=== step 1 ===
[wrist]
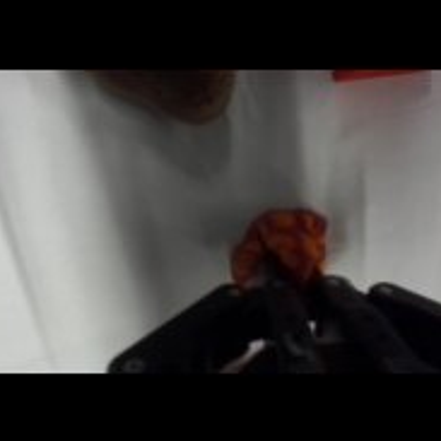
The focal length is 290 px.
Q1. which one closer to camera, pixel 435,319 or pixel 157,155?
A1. pixel 435,319

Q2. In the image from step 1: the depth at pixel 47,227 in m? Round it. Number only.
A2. 0.16

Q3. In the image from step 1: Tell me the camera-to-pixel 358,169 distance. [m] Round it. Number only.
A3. 0.16

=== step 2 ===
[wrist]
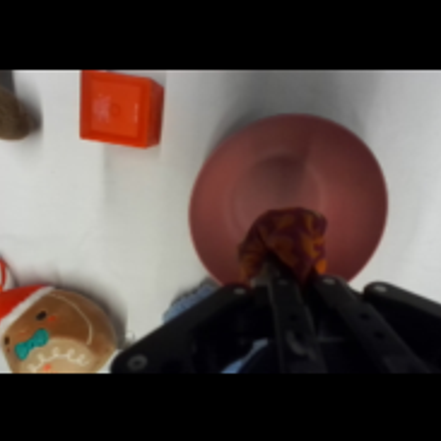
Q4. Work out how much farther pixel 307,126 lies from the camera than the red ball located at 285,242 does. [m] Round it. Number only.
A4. 0.11

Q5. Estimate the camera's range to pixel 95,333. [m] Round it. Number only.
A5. 0.30

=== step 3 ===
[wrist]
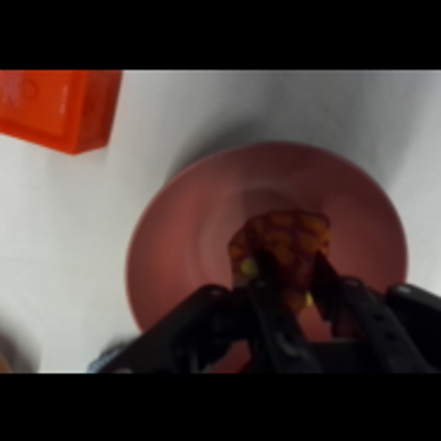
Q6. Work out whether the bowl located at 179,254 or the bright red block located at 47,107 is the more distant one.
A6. bowl

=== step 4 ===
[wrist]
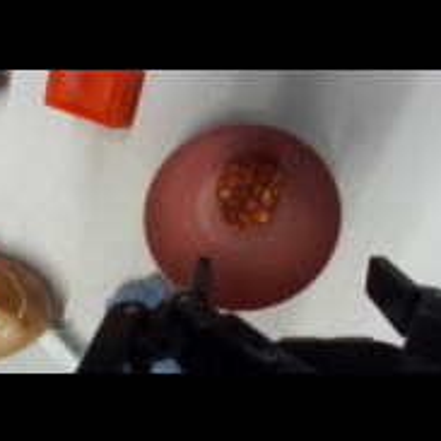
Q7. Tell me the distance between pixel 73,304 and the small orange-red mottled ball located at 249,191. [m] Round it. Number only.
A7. 0.24

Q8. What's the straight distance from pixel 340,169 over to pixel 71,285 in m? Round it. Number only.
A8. 0.33

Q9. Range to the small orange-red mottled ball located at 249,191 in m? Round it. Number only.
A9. 0.28

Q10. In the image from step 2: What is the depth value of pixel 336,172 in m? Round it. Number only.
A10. 0.28

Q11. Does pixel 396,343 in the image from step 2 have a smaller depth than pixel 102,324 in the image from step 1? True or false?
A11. true

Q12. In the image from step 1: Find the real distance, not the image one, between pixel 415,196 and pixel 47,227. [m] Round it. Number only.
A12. 0.21

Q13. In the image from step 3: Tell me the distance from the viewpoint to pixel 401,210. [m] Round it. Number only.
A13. 0.23

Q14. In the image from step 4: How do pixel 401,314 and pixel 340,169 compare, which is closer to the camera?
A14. pixel 401,314

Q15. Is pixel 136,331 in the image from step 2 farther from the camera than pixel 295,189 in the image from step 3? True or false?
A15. true

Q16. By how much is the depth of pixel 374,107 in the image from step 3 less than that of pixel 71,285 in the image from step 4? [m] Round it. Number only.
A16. 0.14

